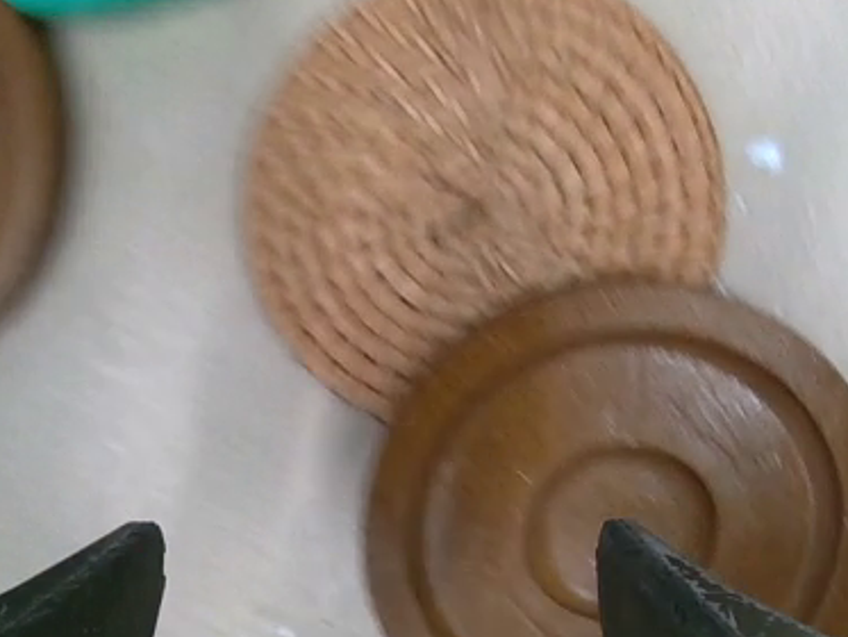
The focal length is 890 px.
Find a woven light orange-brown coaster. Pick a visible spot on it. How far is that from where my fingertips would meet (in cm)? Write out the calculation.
Where the fingertips would meet: at (378, 546), depth ≈ 14.8 cm
Woven light orange-brown coaster: at (489, 139), depth ≈ 18.2 cm
Forward = object depth - fingertip depth = 18.2 - 14.8 = 3.4 cm
Right of the fingertips ≈ 2.1 cm
Down from the fingertips ≈ -7.8 cm
Straight-line distance = sqrt(forward^2 + right^2 + down^2) = sqrt(3.4^2 + 2.1^2 + (-7.8)^2) = 8.8 cm
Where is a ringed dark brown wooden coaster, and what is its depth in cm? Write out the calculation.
Pixel: (671, 410)
Edges: (387, 635), (845, 383)
Size in pixels = sqrt((845 - 387)^2 + (635 - 383)^2) = 523 px
Actual size ≈ 11.2 cm
Distance from the camera = focal length * actual size / size in pixels = 890 * 11.2 / 523 = 19.1 cm
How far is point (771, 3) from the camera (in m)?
0.178
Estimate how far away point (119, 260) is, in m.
0.194
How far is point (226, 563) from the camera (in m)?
0.206
